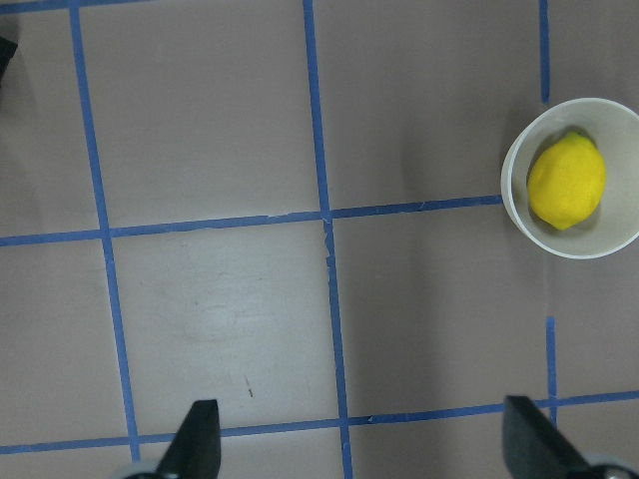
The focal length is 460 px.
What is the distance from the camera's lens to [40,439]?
1.728 feet

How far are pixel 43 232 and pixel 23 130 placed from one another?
0.109 meters

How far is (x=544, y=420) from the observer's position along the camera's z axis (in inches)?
4.98

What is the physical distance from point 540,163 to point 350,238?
0.206 meters

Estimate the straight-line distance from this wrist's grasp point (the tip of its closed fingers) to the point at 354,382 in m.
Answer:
0.380

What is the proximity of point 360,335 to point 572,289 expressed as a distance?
24.2 centimetres

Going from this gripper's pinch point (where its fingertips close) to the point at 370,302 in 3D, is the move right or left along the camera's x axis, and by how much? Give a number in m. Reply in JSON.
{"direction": "right", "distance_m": 0.042}

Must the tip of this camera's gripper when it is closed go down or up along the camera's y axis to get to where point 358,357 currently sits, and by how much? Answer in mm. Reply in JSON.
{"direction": "down", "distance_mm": 74}

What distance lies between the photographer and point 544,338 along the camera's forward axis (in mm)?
523

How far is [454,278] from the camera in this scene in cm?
51.3

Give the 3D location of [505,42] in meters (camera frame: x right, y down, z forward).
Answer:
(0.192, -0.208, 0.484)

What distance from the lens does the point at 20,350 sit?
514mm

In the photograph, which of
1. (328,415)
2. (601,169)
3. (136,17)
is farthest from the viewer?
(328,415)

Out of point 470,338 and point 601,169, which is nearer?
point 601,169

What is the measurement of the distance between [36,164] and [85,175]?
5.2 cm

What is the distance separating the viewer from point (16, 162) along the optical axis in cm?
48.9

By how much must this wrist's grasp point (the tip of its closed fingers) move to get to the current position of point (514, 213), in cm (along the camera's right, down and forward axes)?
(16.9, -8.4, 27.7)

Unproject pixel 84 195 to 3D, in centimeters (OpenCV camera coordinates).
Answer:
(-25.4, -5.0, 49.4)

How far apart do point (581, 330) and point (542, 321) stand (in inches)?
1.83

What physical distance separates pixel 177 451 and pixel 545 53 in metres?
0.524

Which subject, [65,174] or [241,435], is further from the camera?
[241,435]

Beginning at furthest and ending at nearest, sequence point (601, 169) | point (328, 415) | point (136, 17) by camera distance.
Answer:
point (328, 415), point (136, 17), point (601, 169)

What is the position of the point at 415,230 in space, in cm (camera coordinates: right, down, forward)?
(10.2, -1.2, 50.5)

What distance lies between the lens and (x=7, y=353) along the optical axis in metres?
0.514

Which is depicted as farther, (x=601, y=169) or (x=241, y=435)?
(x=241, y=435)

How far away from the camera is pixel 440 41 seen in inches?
18.98

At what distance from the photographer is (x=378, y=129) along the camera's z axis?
0.492 meters
